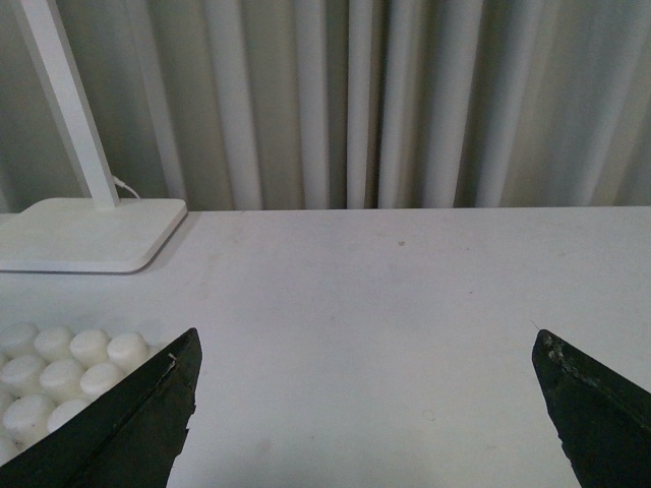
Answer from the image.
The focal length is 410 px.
### The point at column 317, row 233 nearer to the lens than the point at column 496, row 417? Return a boolean.
False

### nearer the camera? the point at column 152, row 239 or the point at column 223, row 422
point at column 223, row 422

### Which object has the greater depth, the point at column 123, row 186 or the point at column 394, row 469?
point at column 123, row 186

### Tell me how far into the scene the point at column 98, row 211 sits, measured from the camera. Give it in millimeters. Leave out the unit.
548

### Between the point at column 123, row 186 and the point at column 394, row 469, what's the distance, in millimeters? Leave out the unit.
514

### Q: distance between the point at column 223, row 422 and the point at column 496, row 417, in millimeters? Leave out the unit.
193

### What's the distance between the point at column 98, row 211 and the point at column 152, row 239, in millimeters? Leave out the unit.
130

